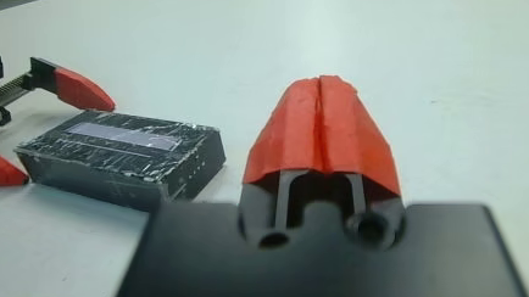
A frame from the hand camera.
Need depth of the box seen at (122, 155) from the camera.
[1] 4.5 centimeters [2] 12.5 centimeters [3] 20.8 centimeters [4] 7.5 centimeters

[3]

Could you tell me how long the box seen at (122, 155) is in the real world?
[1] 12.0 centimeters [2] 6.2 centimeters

[1]

